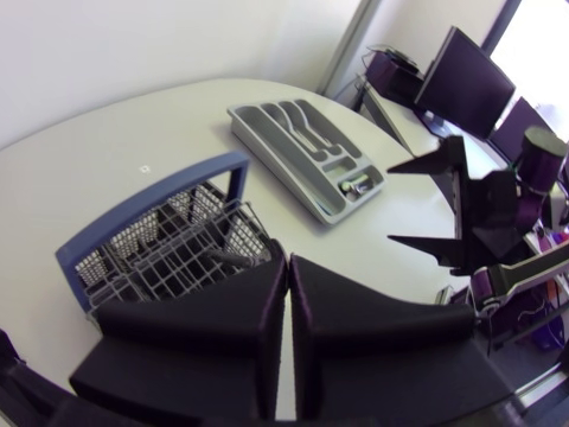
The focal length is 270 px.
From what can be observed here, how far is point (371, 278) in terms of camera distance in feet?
1.63

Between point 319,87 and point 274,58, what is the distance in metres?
0.22

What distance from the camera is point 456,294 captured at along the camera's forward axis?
1.497 ft

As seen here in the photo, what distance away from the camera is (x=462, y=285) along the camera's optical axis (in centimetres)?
57.2

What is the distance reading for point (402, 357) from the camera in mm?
40

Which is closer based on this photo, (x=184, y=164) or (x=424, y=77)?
(x=184, y=164)

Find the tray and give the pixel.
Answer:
[305,144]

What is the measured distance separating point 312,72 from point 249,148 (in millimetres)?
895

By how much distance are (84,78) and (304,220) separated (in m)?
0.61

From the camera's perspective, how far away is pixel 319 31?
3.325 feet

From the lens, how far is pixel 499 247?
0.23 metres

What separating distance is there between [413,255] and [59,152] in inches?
32.26

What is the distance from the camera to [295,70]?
1.12 meters

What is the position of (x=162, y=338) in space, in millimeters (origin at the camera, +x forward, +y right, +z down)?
(40, -21, 22)

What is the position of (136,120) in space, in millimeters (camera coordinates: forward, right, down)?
(539, -351, -214)

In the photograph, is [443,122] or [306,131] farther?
[443,122]

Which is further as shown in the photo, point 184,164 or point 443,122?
point 443,122

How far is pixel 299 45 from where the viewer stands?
1.00 meters
